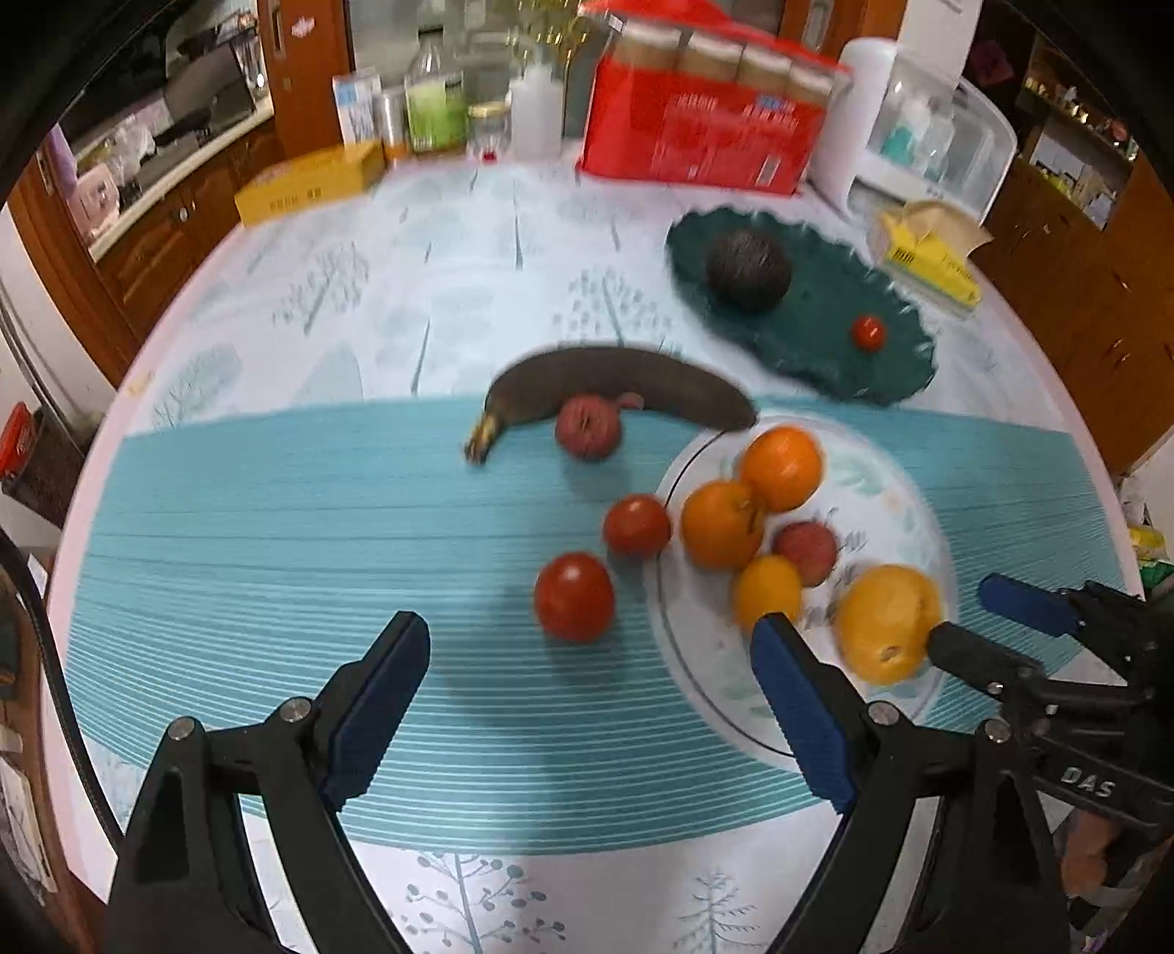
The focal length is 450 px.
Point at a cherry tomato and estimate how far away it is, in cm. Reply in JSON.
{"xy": [637, 528], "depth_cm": 18.7}
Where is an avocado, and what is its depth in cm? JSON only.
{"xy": [748, 266], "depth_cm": 25.6}
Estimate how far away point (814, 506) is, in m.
0.223
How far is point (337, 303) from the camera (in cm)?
28.1
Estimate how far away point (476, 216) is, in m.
0.349
